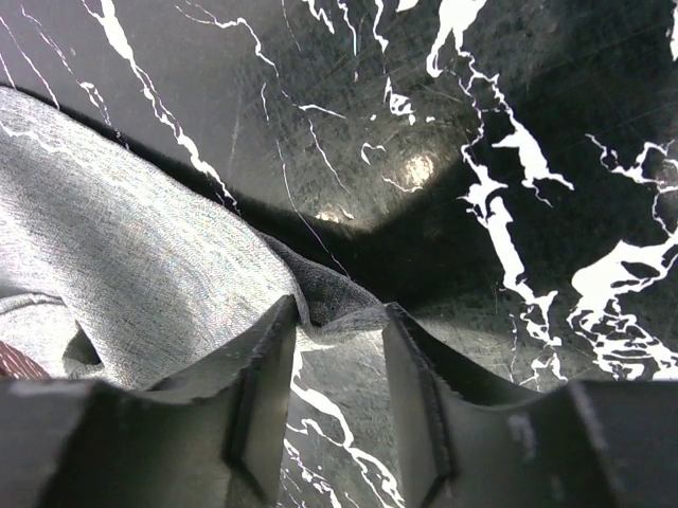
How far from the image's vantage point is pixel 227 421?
6.2 cm

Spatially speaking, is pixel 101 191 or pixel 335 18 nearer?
pixel 335 18

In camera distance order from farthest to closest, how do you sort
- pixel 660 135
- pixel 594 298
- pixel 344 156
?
pixel 344 156, pixel 594 298, pixel 660 135

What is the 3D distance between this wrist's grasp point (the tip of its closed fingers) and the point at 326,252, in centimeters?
2.3

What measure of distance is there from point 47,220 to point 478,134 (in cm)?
21.2

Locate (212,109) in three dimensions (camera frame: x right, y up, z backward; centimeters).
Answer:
(-4.9, 5.6, -15.5)

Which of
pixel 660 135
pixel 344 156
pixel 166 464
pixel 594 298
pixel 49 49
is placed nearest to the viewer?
pixel 166 464

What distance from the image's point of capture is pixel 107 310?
0.207 metres

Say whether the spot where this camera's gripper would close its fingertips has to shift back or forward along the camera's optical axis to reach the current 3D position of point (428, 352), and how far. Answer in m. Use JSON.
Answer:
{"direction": "back", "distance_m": 0.054}

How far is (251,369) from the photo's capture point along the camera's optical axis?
85mm

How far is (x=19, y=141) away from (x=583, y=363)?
27.8 centimetres

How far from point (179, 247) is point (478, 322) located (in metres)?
0.142

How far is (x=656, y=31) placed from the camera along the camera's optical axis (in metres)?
0.085

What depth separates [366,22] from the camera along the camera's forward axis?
0.372ft

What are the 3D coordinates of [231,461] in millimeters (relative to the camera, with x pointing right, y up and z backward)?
(-18, -32, -65)

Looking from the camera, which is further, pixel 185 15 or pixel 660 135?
pixel 185 15

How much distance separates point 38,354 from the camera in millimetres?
366

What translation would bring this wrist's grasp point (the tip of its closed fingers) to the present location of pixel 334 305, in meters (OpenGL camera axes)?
(-0.002, 0.001, -0.011)

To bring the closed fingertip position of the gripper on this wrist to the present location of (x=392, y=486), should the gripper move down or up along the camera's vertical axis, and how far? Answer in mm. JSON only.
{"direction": "down", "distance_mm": 92}

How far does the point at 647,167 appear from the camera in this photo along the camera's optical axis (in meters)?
0.095

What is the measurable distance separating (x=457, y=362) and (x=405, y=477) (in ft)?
0.124

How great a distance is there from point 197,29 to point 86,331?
0.499 feet

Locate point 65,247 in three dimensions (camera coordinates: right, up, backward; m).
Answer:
(-0.141, 0.006, -0.208)

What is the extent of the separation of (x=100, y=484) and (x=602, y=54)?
4.57 inches

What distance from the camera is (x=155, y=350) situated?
219mm

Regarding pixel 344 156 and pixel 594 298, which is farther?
pixel 344 156

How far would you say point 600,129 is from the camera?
0.317 feet
